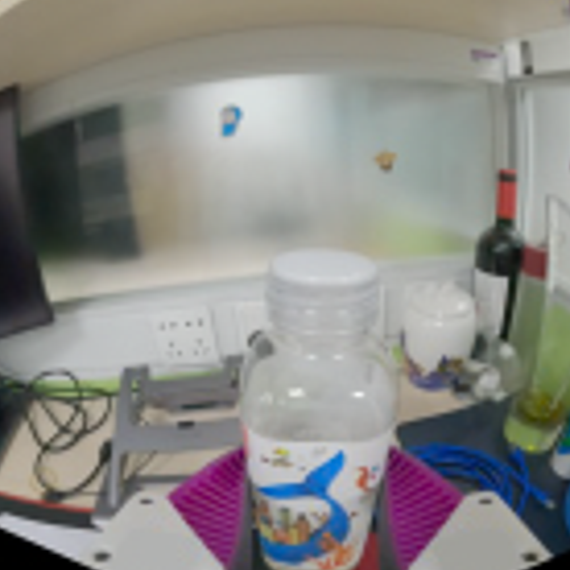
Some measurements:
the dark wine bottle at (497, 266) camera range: 41cm.
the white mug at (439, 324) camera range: 38cm.
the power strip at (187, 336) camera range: 46cm.
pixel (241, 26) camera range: 34cm.
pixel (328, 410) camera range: 9cm.
